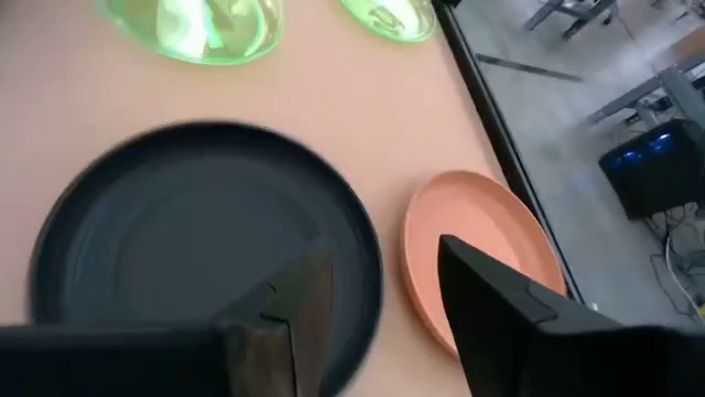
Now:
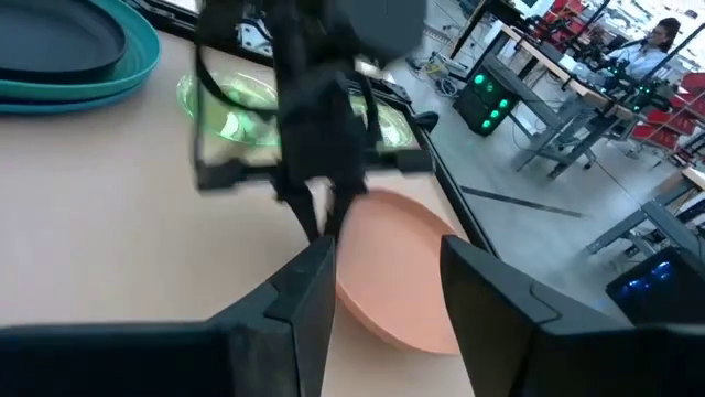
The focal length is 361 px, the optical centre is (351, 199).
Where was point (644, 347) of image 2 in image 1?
on the gripper
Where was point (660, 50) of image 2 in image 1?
out of view
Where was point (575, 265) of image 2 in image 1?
[574, 136]
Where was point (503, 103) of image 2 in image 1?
out of view
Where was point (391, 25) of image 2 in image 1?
out of view
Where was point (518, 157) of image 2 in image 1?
[531, 11]
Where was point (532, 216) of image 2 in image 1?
[538, 84]
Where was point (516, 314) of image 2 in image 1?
on the gripper
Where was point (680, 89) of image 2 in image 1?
out of view
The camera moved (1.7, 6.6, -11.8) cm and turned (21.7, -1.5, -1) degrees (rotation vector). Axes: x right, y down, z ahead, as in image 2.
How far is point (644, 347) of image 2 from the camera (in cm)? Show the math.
In image 1: it moves with the camera, so can't triangulate
Estimated depth ≈ 4.0 cm
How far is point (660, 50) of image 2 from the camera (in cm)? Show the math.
In image 1: out of view, so can't triangulate
Estimated depth ≈ 327.9 cm
